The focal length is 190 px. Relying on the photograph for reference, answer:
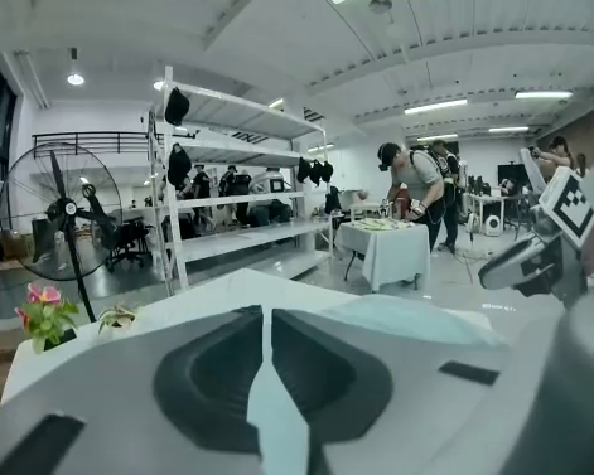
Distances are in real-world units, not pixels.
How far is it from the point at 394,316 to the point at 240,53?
2904mm

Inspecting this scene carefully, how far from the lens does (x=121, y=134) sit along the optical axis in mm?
4095

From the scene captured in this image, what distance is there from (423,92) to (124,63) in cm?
714.1

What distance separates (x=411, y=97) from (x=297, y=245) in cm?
388.4

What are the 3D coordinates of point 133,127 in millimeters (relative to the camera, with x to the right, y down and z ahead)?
(-5376, -3626, 4294)

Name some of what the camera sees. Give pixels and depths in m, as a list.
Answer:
- towel (418, 316): 0.357 m

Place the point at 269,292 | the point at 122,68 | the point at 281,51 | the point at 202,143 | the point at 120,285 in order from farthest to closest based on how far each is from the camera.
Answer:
the point at 122,68
the point at 281,51
the point at 120,285
the point at 202,143
the point at 269,292

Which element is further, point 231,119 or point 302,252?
point 302,252

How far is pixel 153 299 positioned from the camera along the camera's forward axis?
142.6 centimetres

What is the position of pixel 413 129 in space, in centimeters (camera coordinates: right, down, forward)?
(356.5, -310.0, 484.2)

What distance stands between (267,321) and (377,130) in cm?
607.1

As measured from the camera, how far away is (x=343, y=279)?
2.256 m

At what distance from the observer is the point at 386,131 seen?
189.08 inches

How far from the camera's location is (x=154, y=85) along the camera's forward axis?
375.0cm

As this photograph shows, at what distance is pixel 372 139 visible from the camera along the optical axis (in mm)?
5080

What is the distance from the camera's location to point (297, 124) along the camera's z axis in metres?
1.998

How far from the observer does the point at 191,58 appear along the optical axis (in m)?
1.331
